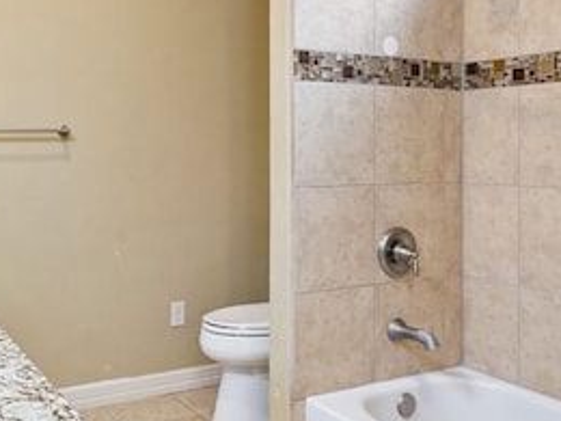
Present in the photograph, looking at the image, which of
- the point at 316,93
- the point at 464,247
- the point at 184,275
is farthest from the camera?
the point at 184,275

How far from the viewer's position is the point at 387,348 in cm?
218

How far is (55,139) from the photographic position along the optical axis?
2460 mm

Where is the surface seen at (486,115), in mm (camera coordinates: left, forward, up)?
(-651, 2250, 315)

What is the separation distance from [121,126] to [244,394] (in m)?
1.15

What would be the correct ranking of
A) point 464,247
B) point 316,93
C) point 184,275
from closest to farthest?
point 316,93 → point 464,247 → point 184,275

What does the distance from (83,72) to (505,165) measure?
61.5 inches

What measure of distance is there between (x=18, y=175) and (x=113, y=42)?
67 centimetres

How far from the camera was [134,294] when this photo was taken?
108 inches

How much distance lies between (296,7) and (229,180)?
1.17m

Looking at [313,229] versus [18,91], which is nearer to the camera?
[313,229]

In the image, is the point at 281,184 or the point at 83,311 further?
the point at 83,311

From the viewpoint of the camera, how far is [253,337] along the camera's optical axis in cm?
243

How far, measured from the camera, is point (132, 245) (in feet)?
8.87

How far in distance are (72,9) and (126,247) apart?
0.98m

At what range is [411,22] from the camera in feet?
7.09

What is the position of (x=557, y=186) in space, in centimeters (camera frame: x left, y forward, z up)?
(-79, 207, 8)

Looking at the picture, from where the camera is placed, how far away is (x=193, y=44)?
2.79 m

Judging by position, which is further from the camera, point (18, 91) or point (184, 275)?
point (184, 275)

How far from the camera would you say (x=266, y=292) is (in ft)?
10.2

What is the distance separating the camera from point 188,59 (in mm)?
2785

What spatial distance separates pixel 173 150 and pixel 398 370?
1252 mm

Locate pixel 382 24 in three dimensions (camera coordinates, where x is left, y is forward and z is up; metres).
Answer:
(-0.31, 2.09, 0.58)
